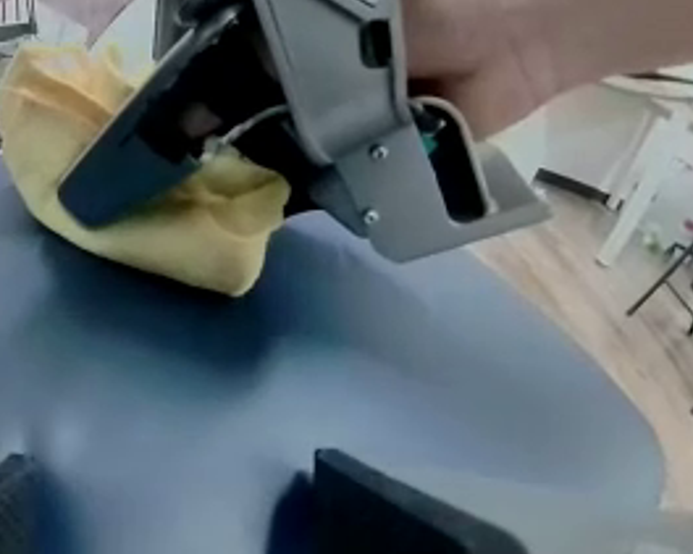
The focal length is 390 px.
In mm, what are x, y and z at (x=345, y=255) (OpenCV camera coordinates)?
(0, -12, 229)

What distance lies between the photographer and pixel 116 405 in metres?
0.11

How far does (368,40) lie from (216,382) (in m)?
0.12

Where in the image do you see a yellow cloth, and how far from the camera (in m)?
(187,234), 0.152 m

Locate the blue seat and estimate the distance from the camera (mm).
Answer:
(447, 376), 181 mm

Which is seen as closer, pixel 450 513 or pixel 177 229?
pixel 450 513

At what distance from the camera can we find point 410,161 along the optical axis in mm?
139

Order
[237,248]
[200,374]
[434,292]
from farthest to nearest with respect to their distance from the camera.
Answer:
[434,292] > [237,248] > [200,374]

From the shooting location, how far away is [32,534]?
0.203ft

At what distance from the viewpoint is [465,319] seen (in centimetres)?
22.1

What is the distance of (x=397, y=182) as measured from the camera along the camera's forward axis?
0.14 m

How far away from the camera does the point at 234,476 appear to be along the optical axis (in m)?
0.11

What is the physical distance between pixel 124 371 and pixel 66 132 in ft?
0.33

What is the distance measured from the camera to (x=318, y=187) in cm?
14.5

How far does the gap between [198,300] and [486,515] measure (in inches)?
5.43

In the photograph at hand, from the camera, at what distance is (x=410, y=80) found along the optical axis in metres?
0.15

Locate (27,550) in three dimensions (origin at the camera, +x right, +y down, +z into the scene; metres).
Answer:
(-0.060, 0.061, 0.055)

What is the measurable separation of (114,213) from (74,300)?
4.0cm

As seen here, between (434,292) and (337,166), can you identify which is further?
(434,292)
